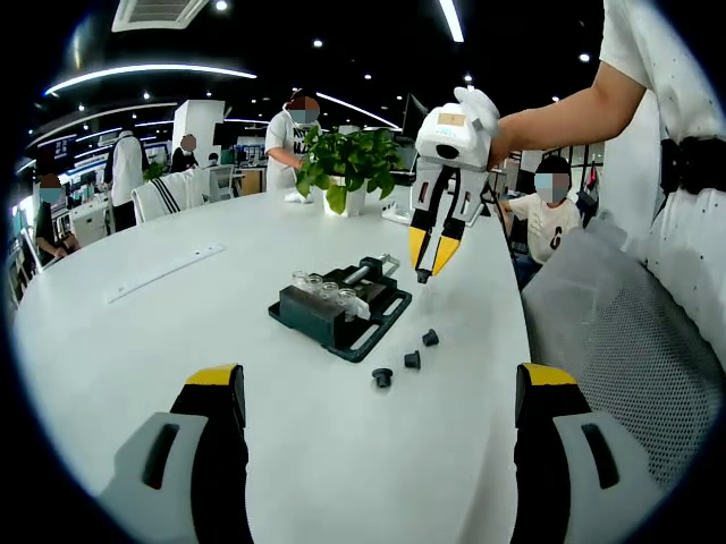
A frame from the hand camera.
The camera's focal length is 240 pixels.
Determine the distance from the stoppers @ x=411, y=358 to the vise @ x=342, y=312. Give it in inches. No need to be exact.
3in
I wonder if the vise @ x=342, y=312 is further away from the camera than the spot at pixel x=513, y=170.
No
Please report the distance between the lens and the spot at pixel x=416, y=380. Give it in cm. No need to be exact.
21cm
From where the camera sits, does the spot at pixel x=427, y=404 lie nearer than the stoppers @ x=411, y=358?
Yes
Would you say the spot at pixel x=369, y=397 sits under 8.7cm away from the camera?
No
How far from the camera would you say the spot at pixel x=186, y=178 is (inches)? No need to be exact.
30in
